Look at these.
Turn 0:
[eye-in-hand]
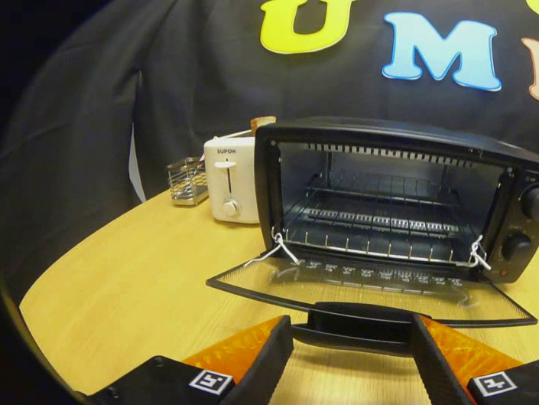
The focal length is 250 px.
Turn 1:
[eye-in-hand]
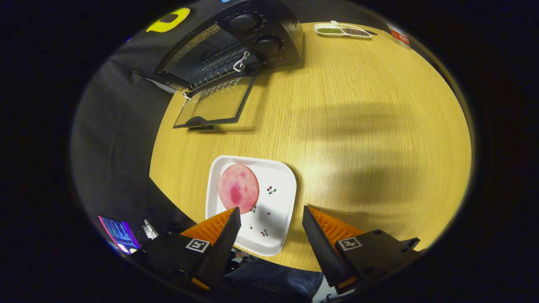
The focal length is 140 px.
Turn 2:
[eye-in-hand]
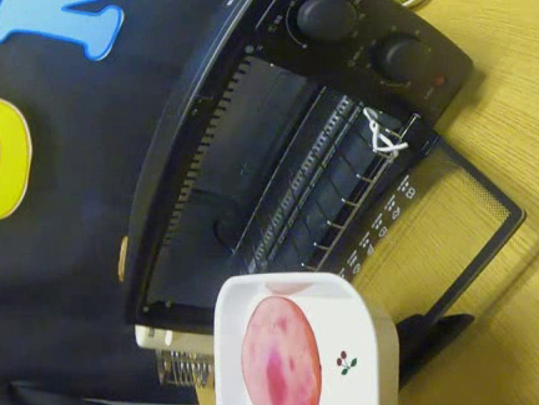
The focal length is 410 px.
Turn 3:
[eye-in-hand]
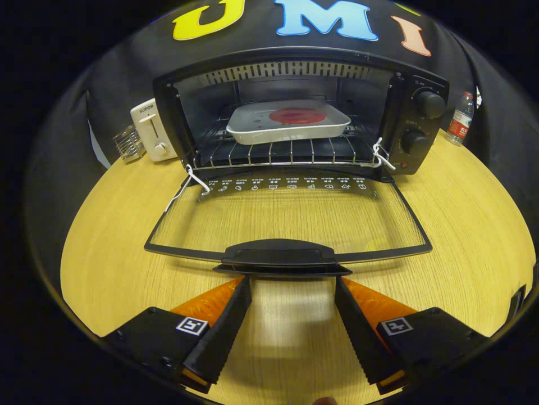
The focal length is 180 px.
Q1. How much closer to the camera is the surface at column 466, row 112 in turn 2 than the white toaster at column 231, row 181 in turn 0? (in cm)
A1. 10.1

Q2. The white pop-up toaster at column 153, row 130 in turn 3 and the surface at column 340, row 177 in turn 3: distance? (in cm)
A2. 32.5

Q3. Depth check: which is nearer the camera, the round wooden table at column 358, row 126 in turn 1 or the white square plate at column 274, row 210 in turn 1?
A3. round wooden table

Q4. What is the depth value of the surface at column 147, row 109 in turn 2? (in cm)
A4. 70.8

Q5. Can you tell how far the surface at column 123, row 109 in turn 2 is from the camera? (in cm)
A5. 70.0

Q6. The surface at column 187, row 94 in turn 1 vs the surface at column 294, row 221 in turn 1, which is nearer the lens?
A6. surface at column 294, row 221 in turn 1

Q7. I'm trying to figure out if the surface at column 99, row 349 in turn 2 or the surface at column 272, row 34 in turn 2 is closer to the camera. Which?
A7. surface at column 272, row 34 in turn 2

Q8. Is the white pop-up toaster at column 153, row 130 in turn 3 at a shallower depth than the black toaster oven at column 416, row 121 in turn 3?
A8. no

